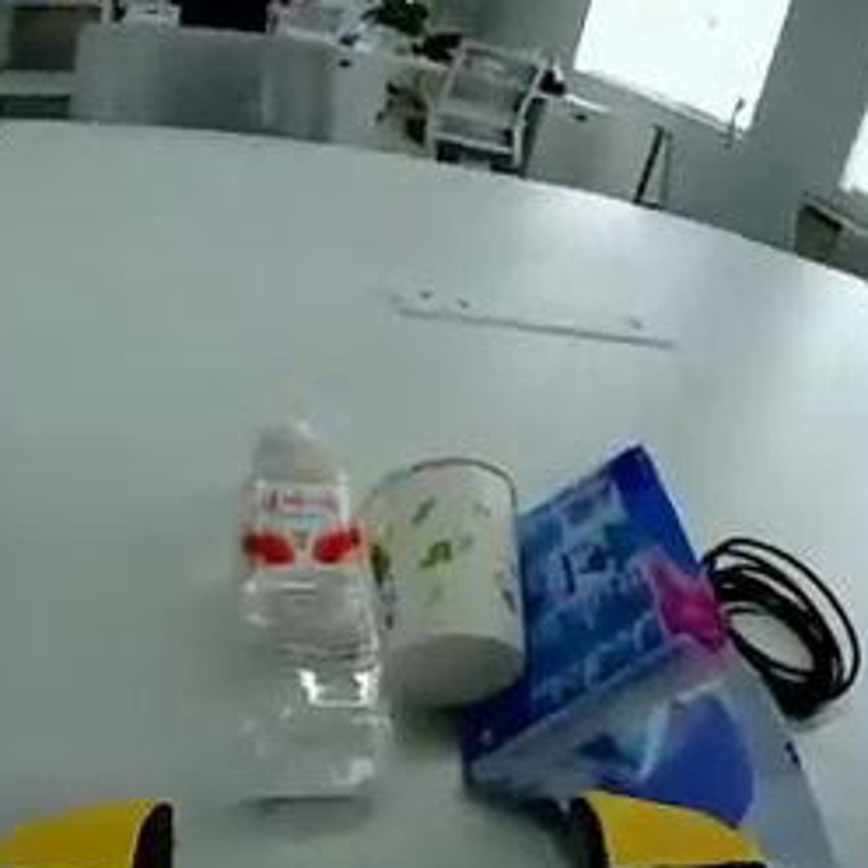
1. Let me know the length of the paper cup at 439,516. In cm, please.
9.5 cm
